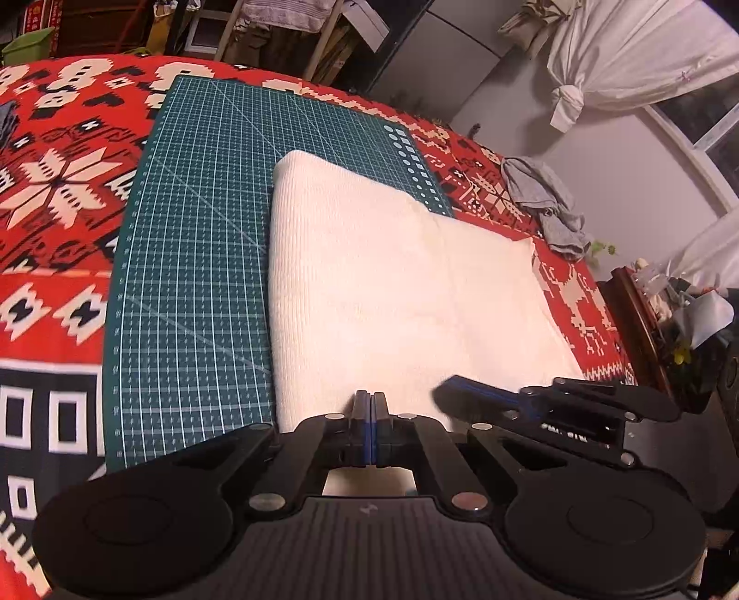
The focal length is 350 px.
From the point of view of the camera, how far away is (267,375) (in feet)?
0.571

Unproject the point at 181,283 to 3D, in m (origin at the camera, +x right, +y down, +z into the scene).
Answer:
(-0.105, -0.022, 0.171)

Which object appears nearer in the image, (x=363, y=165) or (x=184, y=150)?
(x=184, y=150)

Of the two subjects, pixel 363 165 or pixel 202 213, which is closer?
pixel 202 213

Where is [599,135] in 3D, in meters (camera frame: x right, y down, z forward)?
(0.941, -0.763, 1.015)

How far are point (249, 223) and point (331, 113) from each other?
0.730 feet

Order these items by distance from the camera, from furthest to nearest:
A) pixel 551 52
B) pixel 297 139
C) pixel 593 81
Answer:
pixel 551 52, pixel 593 81, pixel 297 139

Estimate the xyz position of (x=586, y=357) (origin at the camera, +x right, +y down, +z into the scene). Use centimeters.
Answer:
(26.9, 4.3, 36.4)

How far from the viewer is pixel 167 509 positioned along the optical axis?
5.1 centimetres

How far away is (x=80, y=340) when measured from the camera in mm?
128

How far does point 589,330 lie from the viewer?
1.316 feet

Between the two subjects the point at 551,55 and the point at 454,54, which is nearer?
the point at 551,55

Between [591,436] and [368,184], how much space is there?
222mm

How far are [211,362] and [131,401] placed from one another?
4.7cm

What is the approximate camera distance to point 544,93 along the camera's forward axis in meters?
1.181

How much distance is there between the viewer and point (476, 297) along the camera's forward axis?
27.1 centimetres

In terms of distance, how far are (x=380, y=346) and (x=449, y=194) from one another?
0.858ft

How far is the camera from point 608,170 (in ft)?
3.342

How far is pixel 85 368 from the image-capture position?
125mm

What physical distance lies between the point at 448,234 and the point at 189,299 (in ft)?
0.727

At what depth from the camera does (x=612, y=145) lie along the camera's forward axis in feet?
3.212

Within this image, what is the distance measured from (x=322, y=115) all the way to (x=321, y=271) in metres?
0.253

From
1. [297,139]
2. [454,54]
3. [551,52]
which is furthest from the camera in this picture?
[454,54]
